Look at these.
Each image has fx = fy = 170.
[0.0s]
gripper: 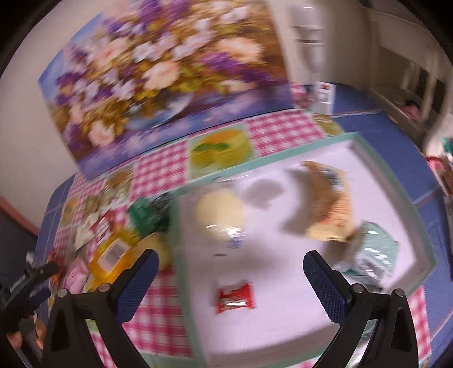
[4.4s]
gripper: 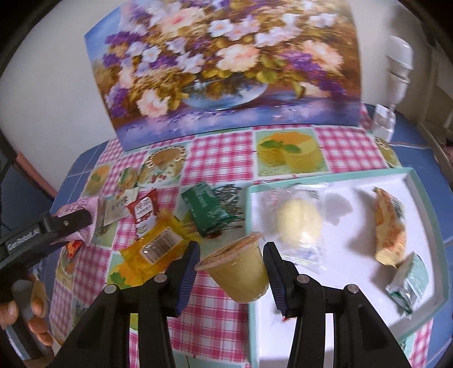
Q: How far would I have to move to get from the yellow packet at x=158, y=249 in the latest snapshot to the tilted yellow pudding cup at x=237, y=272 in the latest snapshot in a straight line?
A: 12.3 centimeters.
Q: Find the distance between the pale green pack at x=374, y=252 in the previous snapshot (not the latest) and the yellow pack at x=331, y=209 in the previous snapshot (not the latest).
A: 6.2 centimeters.
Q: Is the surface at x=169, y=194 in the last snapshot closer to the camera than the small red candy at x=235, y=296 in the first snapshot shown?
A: No.
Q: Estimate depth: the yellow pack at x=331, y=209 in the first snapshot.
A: 14.3 centimeters.
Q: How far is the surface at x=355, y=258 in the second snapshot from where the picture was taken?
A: 15.7 centimeters.
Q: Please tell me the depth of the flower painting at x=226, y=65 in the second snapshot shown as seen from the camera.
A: 24.3 centimeters.
